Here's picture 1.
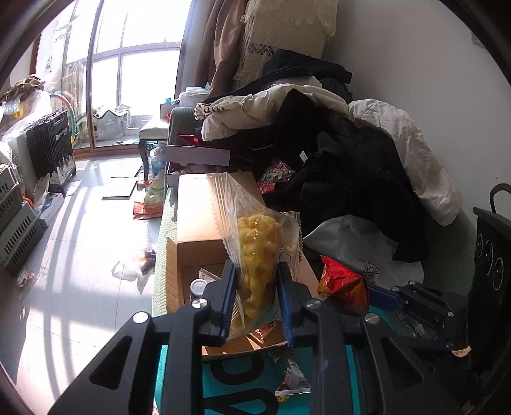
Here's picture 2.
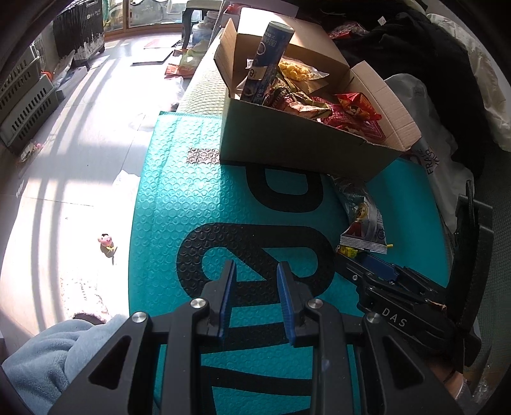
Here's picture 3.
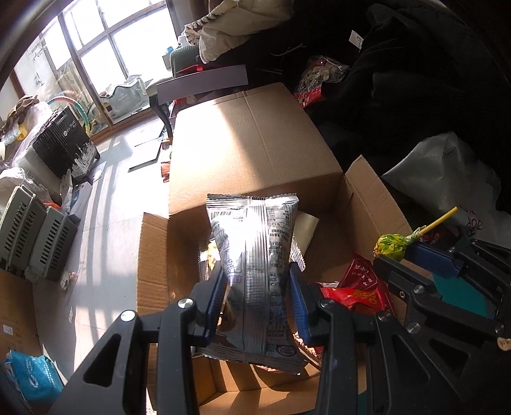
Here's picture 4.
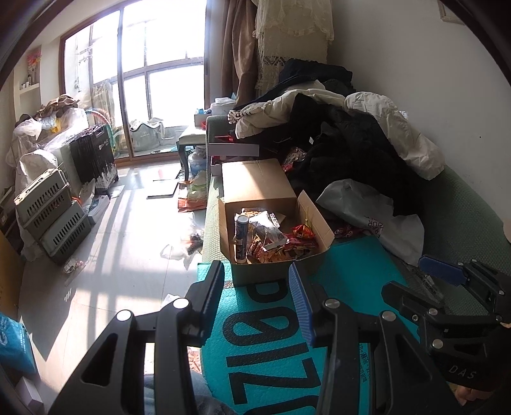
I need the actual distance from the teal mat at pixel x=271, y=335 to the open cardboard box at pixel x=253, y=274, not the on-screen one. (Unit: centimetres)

~14.7 centimeters

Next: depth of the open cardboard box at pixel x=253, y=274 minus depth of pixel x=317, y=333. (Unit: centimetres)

~37.3 centimeters

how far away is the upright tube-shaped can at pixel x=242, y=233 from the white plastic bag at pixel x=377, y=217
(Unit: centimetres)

~46.5 centimeters

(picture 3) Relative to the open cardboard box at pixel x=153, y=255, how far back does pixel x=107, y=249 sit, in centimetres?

~61.8 centimeters

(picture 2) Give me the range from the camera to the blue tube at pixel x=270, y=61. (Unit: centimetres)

~16.0 centimeters

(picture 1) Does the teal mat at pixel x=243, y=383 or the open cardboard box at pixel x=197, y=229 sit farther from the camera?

the open cardboard box

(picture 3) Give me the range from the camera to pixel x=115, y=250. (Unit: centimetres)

~79.3 centimeters

